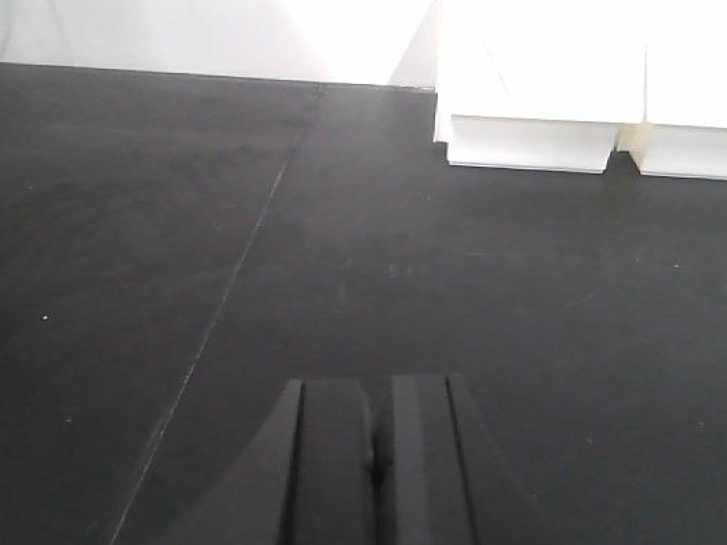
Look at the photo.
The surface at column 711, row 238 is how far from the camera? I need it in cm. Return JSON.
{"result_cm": 47.0}

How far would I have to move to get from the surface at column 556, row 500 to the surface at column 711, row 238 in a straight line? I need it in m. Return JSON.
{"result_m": 0.272}

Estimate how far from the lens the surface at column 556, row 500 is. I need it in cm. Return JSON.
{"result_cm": 28.6}

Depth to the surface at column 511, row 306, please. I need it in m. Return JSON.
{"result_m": 0.399}

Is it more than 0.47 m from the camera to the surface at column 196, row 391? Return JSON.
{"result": false}

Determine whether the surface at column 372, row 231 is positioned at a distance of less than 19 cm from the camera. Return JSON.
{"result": false}

